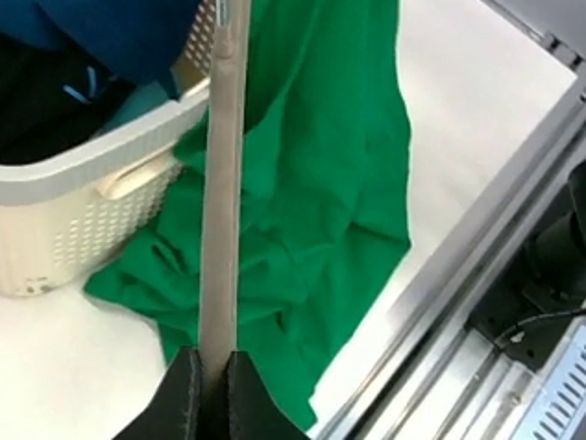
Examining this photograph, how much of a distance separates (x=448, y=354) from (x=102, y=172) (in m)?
0.334

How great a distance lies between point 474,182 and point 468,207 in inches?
1.15

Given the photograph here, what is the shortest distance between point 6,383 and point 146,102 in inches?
8.77

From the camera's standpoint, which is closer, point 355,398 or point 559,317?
point 355,398

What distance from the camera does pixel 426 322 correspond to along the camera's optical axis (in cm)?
58.9

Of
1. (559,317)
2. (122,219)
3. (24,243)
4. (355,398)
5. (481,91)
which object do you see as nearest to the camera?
(24,243)

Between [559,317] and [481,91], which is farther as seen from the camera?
[481,91]

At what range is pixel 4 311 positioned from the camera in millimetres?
489

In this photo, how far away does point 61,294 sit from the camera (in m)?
0.508

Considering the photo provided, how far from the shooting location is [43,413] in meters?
0.466

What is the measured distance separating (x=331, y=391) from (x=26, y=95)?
0.298 m

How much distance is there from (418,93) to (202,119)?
0.352 meters

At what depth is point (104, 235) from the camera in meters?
0.472

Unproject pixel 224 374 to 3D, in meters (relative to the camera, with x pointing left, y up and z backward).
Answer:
(0.012, -0.027, -0.125)

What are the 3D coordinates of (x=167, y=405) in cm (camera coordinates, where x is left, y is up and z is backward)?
(1.9, -2.8, -10.6)

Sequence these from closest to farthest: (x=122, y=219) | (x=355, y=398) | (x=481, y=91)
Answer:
(x=122, y=219) < (x=355, y=398) < (x=481, y=91)

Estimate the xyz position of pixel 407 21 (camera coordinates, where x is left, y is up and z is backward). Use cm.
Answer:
(-11.2, 19.6, -74.3)

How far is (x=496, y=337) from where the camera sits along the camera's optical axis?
1.932 ft

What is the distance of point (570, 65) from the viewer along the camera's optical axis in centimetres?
80.7

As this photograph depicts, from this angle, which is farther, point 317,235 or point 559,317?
point 559,317

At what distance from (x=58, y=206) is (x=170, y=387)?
11.37 inches

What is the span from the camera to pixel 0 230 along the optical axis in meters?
0.389

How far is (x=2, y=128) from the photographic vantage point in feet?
1.402
